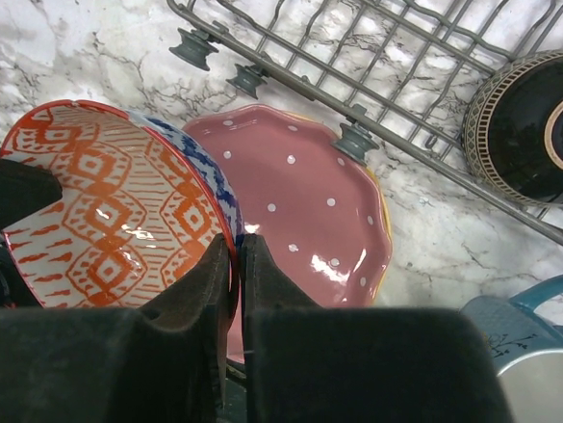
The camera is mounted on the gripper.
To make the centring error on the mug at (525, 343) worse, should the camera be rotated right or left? left
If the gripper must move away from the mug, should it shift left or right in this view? left
